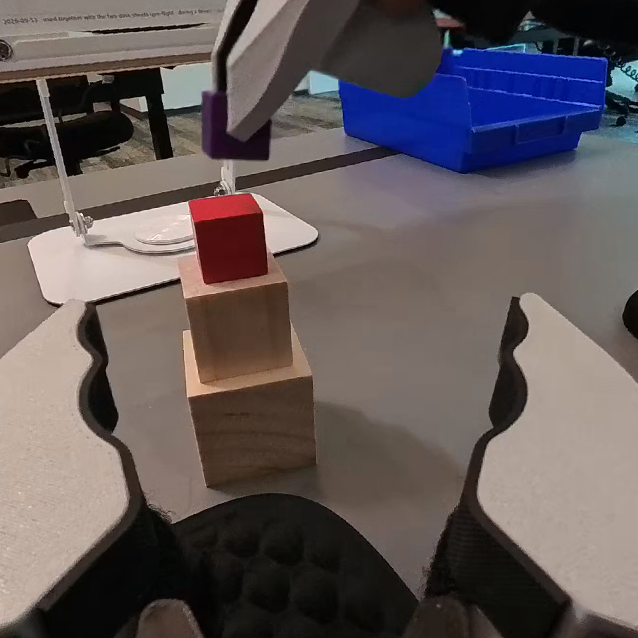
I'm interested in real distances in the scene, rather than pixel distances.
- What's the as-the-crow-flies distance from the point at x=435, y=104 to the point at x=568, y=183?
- 169 mm
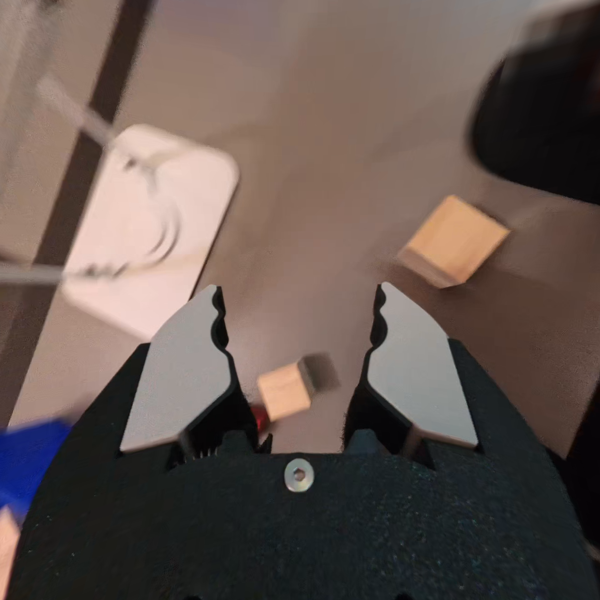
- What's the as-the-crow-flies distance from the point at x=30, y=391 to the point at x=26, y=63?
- 360 mm
